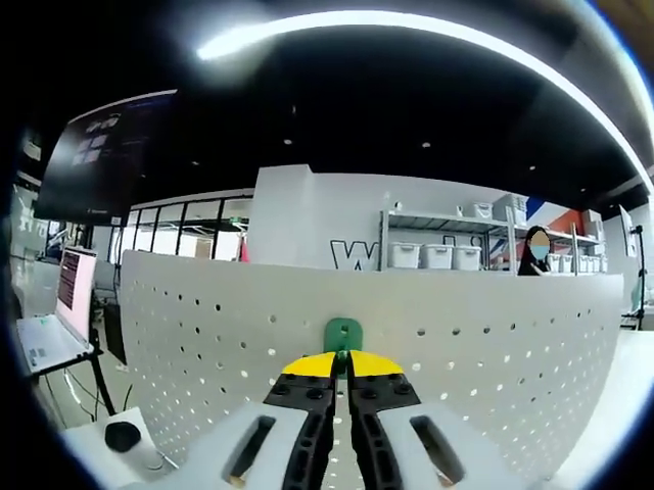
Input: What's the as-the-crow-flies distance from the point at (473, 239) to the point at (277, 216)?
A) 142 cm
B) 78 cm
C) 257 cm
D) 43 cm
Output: C
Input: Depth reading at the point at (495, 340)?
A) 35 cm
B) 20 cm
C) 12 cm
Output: C
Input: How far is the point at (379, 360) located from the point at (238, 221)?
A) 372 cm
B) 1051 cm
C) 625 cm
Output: A
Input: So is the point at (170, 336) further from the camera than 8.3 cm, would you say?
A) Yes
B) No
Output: A
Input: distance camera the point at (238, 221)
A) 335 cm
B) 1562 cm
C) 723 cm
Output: A
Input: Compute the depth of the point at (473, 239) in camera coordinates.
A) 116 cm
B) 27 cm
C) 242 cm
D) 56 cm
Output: C
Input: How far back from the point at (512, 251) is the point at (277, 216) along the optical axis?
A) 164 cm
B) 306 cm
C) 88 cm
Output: C
